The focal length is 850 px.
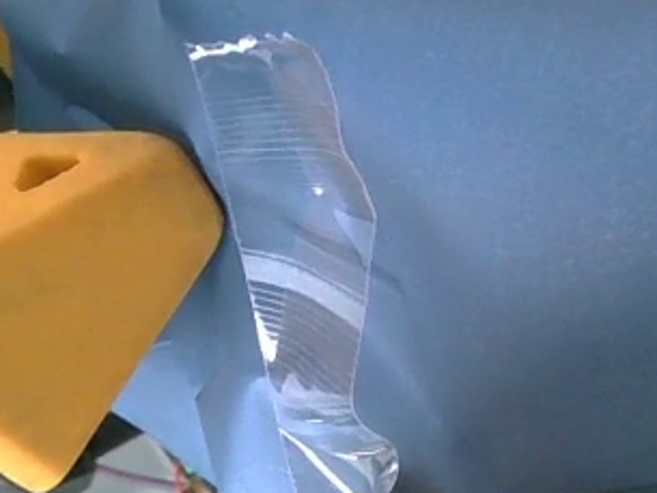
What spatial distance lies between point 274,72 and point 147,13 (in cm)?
1.8

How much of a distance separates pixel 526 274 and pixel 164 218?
4.2 centimetres

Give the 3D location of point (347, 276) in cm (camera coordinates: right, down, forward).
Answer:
(0.2, 0.3, 8.4)

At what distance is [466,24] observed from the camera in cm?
6.8

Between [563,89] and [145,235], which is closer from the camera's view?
[563,89]

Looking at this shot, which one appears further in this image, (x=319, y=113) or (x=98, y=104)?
(x=98, y=104)

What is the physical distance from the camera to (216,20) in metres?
0.09

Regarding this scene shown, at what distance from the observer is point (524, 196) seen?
0.07 meters

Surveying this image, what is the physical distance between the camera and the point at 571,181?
0.212 feet

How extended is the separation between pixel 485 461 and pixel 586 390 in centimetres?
1.4

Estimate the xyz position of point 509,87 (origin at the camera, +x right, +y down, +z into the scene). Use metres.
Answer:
(0.014, -0.013, 0.066)

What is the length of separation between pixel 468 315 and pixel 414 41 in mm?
24

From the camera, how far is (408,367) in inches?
3.20

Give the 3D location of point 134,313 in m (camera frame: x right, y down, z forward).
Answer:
(-0.021, 0.007, 0.095)

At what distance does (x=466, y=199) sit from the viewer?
7.1 centimetres

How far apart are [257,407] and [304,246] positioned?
0.02 meters

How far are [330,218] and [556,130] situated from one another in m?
0.03

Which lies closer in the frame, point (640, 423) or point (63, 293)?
point (640, 423)

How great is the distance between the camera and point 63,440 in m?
0.09

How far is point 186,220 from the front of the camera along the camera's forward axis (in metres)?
0.10

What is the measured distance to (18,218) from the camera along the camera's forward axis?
83 mm
